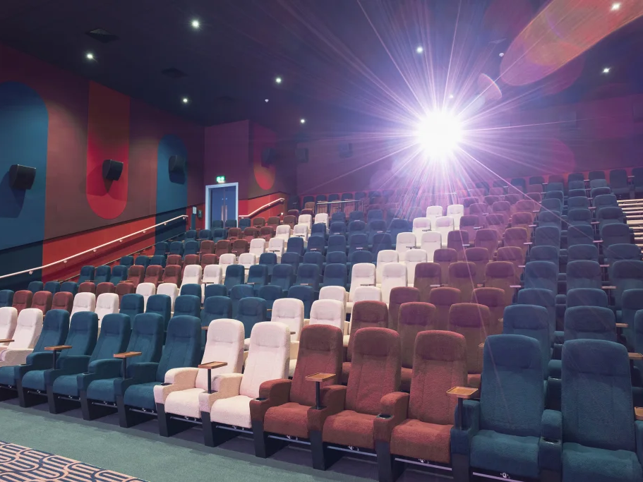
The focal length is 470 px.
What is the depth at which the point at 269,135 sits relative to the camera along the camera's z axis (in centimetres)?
1344

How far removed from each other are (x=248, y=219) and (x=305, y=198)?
3137 mm

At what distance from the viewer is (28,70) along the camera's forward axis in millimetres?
8572

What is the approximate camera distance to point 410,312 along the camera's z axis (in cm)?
391

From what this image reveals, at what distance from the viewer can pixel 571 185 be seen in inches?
361

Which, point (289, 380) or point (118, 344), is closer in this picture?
point (289, 380)

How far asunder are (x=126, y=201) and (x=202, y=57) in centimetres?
373

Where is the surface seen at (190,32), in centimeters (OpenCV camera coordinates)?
(-217, -344, 778)

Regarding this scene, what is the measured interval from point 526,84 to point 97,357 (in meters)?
9.69

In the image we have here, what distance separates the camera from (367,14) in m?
7.38

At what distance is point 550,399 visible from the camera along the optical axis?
10.1ft

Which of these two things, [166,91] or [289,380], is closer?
[289,380]

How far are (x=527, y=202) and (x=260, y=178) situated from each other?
23.3 ft

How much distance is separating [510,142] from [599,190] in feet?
11.6

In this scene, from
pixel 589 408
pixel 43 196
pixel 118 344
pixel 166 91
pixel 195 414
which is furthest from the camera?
pixel 166 91

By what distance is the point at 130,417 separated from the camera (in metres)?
3.81

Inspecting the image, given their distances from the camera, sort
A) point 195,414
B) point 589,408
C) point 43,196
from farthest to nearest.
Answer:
point 43,196, point 195,414, point 589,408

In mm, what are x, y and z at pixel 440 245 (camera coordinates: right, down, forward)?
(1752, 73, 7015)

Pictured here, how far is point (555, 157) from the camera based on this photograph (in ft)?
36.5

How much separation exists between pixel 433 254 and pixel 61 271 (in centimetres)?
696

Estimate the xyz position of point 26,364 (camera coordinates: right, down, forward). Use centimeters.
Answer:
(-290, 121, 460)

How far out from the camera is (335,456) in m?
3.05

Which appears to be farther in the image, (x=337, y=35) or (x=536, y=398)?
(x=337, y=35)
